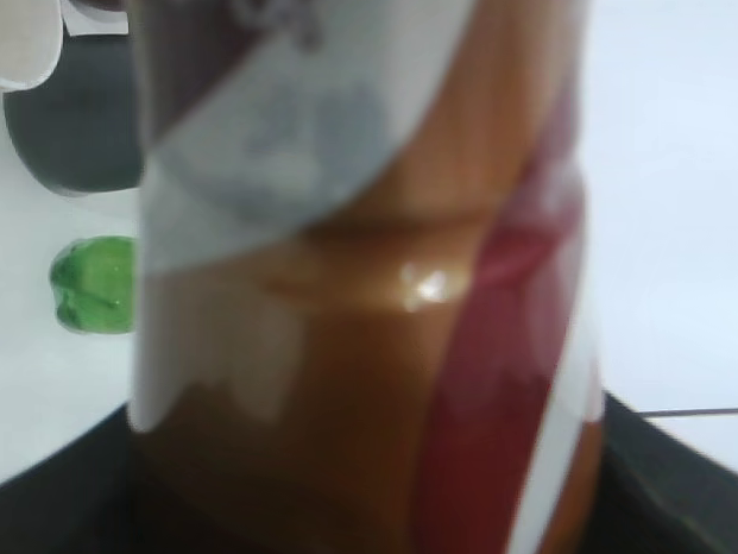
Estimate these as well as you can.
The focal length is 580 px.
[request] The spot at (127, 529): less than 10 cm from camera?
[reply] yes
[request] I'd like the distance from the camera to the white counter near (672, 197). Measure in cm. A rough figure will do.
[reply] 43
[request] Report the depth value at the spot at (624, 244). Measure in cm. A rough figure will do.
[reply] 44
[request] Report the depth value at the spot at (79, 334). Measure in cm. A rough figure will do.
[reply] 30
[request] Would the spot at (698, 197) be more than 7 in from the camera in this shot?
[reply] yes
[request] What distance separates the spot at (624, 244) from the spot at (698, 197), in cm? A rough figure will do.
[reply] 6
